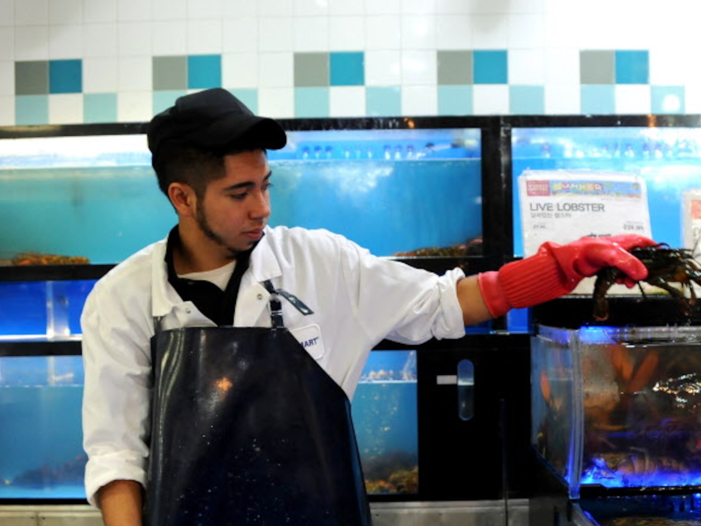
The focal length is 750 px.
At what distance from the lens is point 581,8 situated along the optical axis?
313 cm

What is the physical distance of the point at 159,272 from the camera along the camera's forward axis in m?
1.79

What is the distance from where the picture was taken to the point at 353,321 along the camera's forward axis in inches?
73.4

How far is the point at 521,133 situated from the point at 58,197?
1.83m

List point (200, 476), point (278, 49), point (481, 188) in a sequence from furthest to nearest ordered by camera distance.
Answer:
point (278, 49) > point (481, 188) > point (200, 476)

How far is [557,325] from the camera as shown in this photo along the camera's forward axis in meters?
1.96

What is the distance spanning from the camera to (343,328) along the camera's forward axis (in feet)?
6.09

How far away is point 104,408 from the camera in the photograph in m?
1.71

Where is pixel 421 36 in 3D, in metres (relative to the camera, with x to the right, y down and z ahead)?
(0.30, -0.94, 3.19)

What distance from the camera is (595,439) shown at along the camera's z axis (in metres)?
1.65

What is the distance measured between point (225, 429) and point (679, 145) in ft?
6.99

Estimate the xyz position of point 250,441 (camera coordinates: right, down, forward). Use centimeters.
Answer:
(-21, 39, 163)

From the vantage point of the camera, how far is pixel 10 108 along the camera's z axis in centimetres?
344

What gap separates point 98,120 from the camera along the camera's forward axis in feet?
11.1

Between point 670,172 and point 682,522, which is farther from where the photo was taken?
point 670,172

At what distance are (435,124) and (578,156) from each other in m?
0.60

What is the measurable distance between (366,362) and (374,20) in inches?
56.7

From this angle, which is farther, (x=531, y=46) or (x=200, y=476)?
(x=531, y=46)

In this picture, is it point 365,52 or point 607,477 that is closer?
point 607,477

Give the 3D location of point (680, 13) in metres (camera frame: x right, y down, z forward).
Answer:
(1.39, -1.05, 3.10)

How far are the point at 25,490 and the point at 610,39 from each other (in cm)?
302

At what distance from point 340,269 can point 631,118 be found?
1.44m

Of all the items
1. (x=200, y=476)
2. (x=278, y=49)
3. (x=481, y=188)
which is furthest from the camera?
(x=278, y=49)
